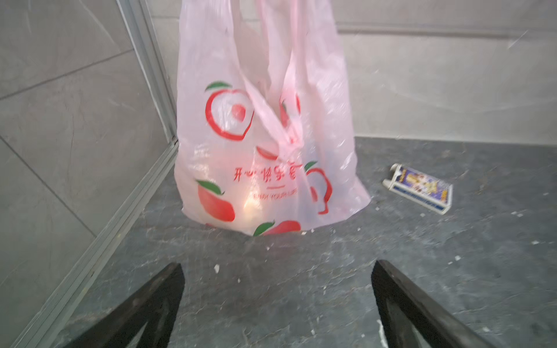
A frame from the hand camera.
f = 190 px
Of the spot at (392, 23) and the spot at (203, 286), the camera is closer to the spot at (203, 286).
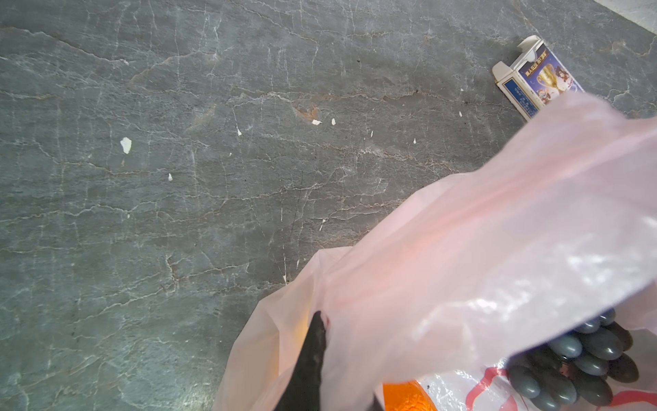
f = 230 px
Of the spot at (168, 165) and the spot at (523, 90), the camera is closer to the spot at (168, 165).
